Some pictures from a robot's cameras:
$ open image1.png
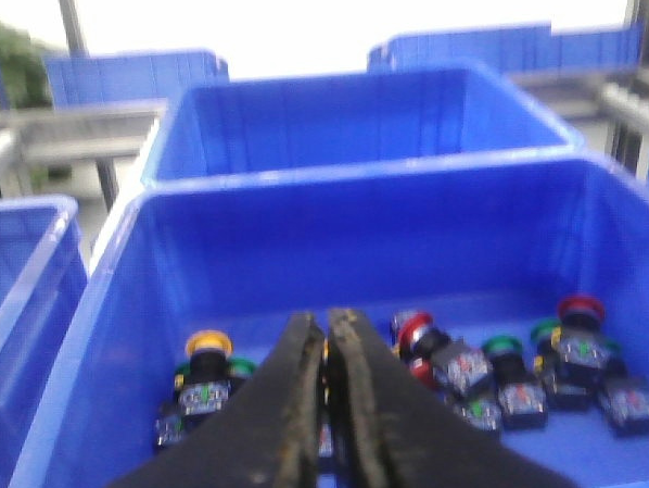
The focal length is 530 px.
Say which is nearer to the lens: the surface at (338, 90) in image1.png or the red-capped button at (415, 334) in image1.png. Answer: the red-capped button at (415, 334) in image1.png
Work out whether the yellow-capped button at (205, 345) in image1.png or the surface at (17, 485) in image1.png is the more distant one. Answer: the yellow-capped button at (205, 345) in image1.png
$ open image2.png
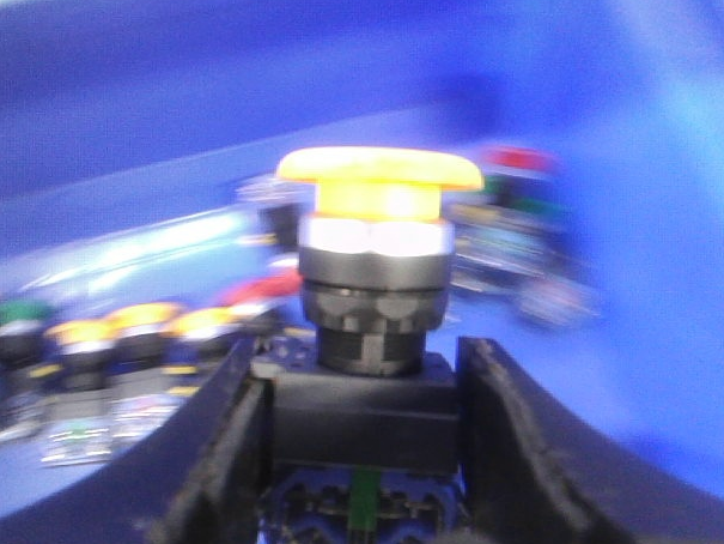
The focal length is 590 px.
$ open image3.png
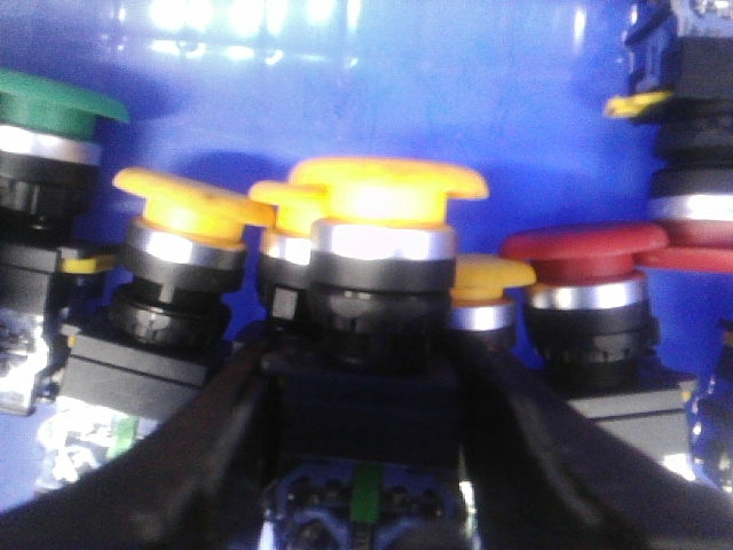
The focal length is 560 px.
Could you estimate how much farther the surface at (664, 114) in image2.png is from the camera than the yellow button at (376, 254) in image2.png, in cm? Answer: 13.9 centimetres
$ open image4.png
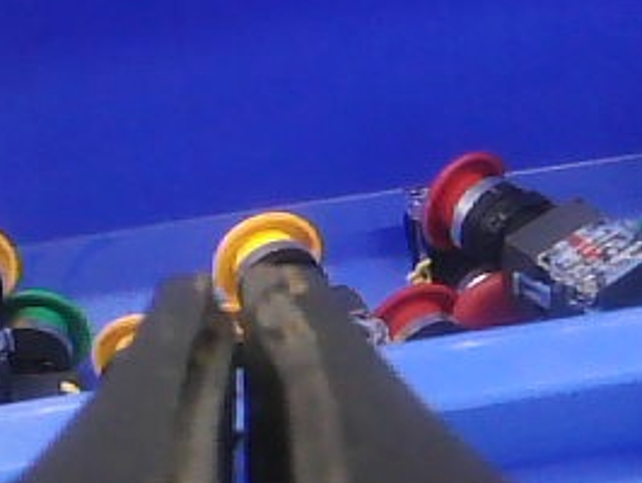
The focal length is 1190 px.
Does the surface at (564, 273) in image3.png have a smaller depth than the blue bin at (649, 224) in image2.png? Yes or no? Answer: yes
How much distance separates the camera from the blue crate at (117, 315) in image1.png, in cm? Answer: 37.1 centimetres
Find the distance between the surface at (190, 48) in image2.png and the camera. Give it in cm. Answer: 32.6 centimetres
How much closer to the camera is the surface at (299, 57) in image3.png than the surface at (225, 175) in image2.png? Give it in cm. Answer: 26.0 centimetres
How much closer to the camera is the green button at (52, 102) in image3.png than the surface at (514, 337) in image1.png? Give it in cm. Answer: 35.5 centimetres
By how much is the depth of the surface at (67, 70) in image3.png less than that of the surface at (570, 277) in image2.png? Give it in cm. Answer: 19.2 centimetres
